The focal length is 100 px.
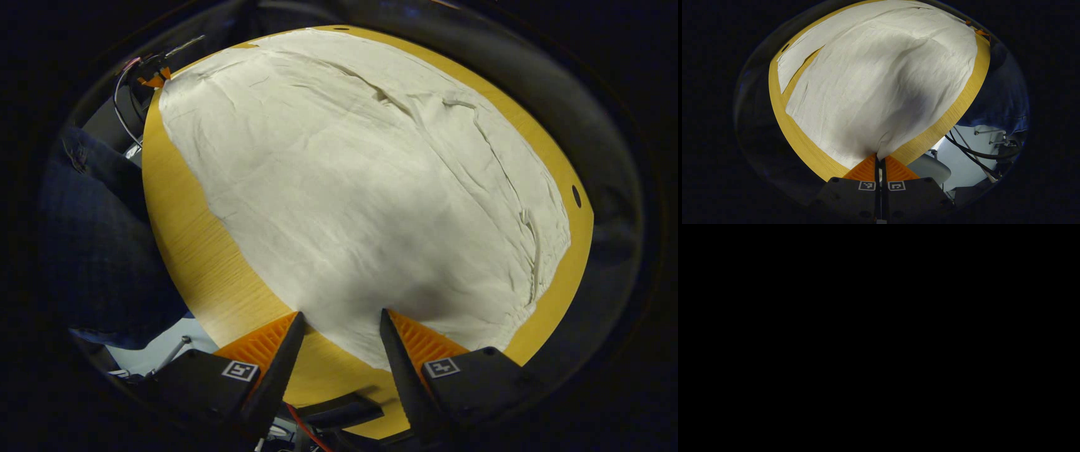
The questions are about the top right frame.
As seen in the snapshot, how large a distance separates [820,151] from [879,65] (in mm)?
183

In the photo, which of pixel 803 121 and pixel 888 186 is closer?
pixel 888 186

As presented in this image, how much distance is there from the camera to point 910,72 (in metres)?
0.12

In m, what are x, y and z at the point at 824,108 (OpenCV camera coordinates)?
(-0.083, -0.009, 0.131)

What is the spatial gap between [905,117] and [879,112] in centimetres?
3.4

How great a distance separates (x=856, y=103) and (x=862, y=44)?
0.11 m

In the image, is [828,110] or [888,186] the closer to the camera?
[888,186]

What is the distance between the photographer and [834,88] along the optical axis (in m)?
0.13

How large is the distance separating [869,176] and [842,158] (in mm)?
76

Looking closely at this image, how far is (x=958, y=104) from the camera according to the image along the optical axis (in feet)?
0.36

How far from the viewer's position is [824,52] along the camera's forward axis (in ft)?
0.42

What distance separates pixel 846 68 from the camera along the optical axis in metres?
0.12

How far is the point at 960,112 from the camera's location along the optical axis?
0.365 feet

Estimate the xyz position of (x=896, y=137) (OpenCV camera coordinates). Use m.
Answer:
(0.021, 0.033, 0.123)

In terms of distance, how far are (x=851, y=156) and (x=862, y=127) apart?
5.9 cm

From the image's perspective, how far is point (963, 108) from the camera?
0.11 metres

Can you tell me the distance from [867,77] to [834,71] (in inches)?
2.25

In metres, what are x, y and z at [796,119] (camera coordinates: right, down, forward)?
(-0.158, 0.012, 0.139)

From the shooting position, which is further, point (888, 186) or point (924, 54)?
point (924, 54)

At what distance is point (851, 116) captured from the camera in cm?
12.9

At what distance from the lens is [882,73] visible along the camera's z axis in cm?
12.0
